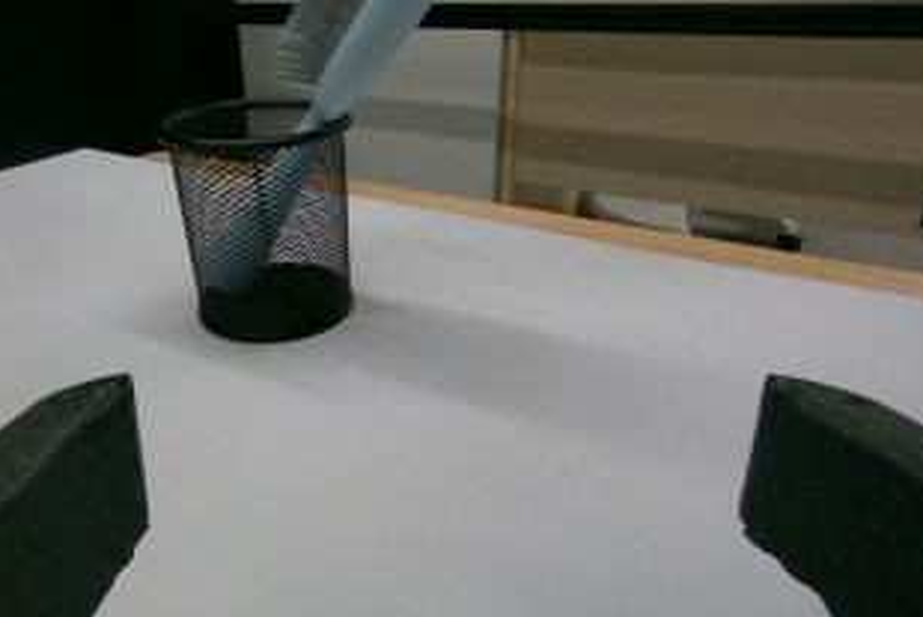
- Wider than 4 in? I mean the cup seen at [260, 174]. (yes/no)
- No.
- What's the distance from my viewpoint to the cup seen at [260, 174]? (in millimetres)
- Roughly 274 mm.
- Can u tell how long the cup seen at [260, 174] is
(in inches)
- Roughly 5.0 in.
